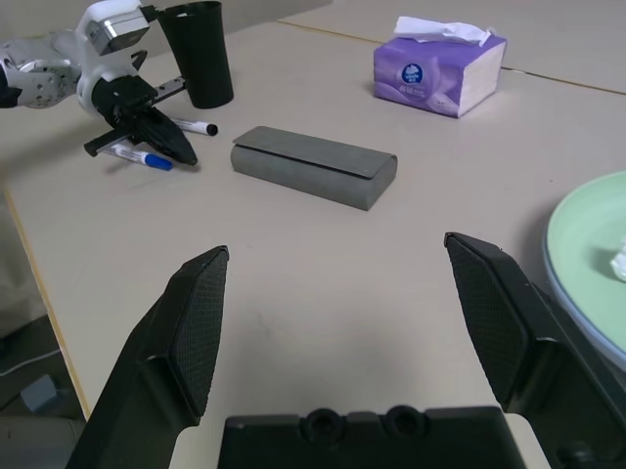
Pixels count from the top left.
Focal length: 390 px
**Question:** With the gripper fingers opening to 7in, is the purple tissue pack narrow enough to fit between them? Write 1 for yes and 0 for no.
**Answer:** 1

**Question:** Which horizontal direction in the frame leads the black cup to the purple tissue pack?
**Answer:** right

